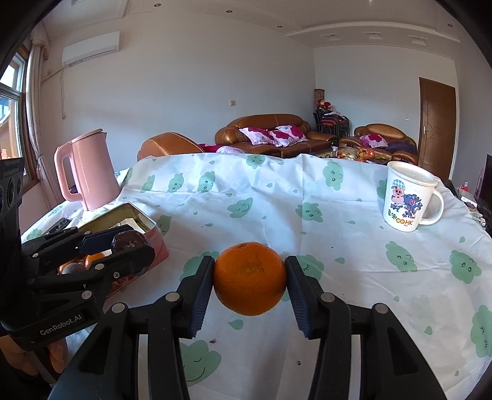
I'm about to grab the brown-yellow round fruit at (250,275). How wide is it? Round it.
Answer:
4 centimeters
